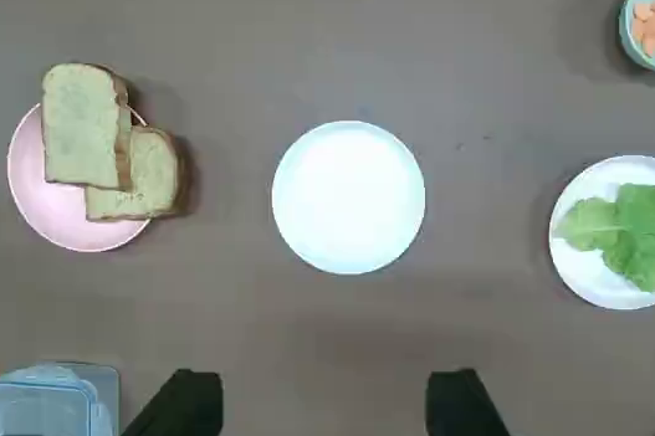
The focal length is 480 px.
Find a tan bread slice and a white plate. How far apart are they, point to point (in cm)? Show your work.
Tan bread slice: pixel (85, 98), depth: about 55.1 cm
White plate: pixel (584, 272), depth: about 58.9 cm
Gap in the image plane: about 62.8 cm
Depth gap = 58.9 - 55.1 = 3.8 cm
Straight-line distance = sqrt(gap in the image plane^2 + depth gap^2) = sqrt(62.8^2 + 3.8^2) = 62.9 cm
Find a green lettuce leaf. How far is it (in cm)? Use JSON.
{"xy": [643, 234], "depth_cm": 57.0}
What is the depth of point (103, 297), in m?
0.631
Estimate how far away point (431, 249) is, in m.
0.600
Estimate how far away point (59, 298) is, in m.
0.635
